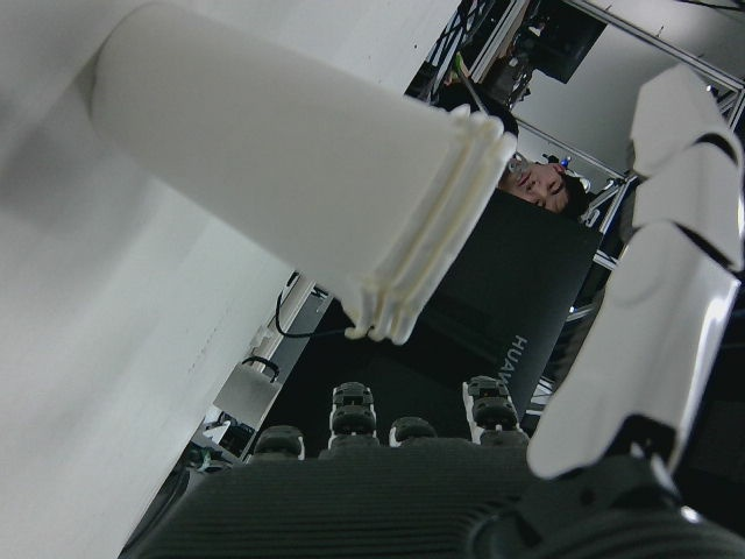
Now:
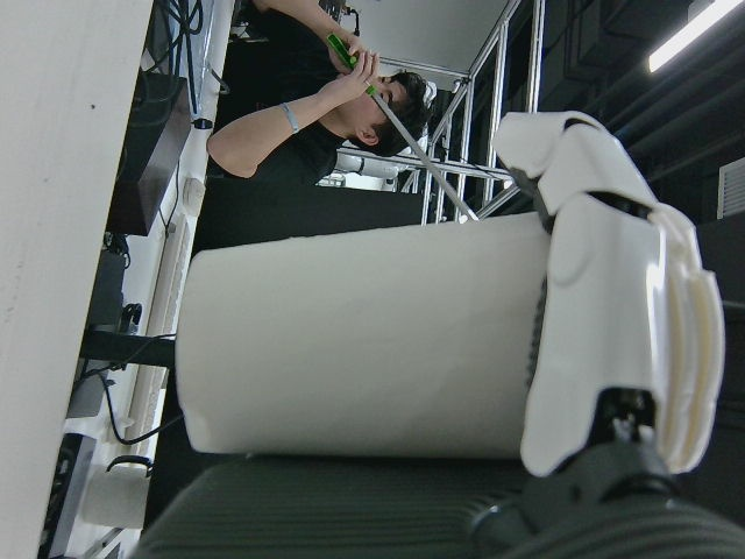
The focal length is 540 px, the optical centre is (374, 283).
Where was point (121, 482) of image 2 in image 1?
[250, 377]
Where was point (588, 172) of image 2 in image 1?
moved
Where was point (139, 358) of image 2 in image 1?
hidden
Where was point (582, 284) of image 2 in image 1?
moved
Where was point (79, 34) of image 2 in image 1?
out of view
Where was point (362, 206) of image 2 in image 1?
[549, 223]
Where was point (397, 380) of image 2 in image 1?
out of view
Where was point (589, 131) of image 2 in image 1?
moved
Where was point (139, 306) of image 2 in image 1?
hidden
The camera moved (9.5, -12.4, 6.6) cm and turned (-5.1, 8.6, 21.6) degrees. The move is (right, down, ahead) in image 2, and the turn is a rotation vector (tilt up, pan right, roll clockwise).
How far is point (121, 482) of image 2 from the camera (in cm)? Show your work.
Match in image 1: (250, 377)
Lens distortion: small
With the camera's turn undone = (250, 377) rotated by (5.1, -8.6, -21.6) degrees = (202, 387)
Shift in y = 387 - 482 = -95 px
Pixels from centre = 387 - 283 = 104 px
Depth = (focal length * move down - pixels from centre * move ahead) / shift = (540 * (-12.4) - 104 * 6.6) / (-95) = (-6696 - 686.4) / (-95) = -7382.4 / (-95) = 77.7 cm
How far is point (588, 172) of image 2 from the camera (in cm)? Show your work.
Match in image 1: it moved, so can't triangulate
Depth: about 10.2 cm
